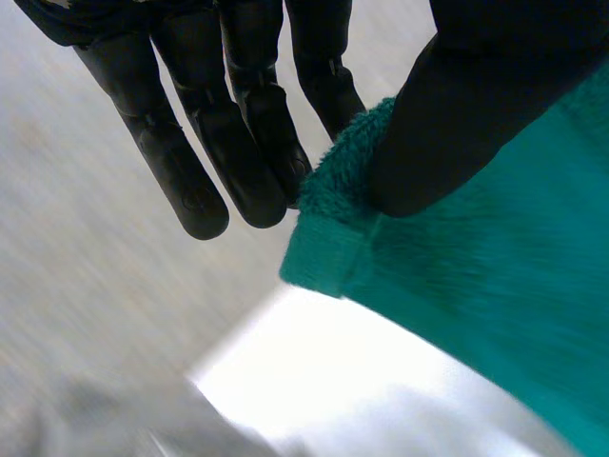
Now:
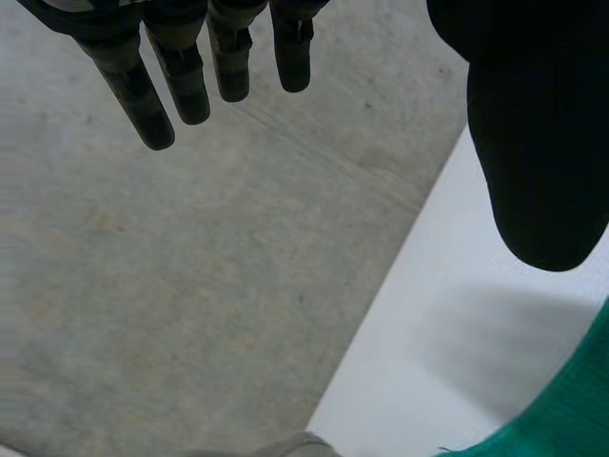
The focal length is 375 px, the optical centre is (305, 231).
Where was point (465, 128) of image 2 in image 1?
hidden
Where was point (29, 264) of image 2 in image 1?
out of view
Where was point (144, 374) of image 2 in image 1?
[28, 308]
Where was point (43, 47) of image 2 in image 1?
out of view
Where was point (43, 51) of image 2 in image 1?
out of view
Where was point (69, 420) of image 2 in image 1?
out of view
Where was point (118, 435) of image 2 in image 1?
out of view
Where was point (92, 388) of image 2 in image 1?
out of view
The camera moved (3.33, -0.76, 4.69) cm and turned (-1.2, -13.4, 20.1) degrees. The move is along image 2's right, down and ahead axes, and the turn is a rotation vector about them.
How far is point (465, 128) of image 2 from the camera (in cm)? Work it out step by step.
In image 1: hidden, so can't triangulate
Estimated depth ≈ 59.0 cm
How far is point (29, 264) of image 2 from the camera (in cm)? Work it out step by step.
In image 1: out of view, so can't triangulate
Estimated depth ≈ 51.1 cm
